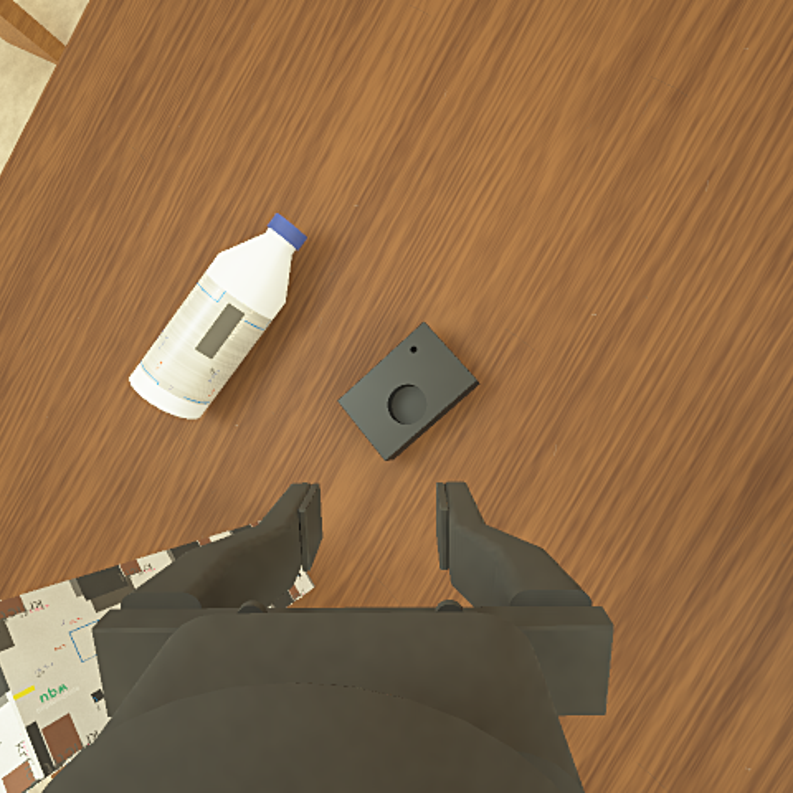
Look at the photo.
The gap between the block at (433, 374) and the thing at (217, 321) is 9.1 cm.
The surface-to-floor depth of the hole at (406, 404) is 1.1 cm.
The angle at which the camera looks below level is 73°.
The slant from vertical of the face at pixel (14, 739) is 90°.
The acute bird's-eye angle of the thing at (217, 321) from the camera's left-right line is 50°.
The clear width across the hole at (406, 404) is 3.0 cm.
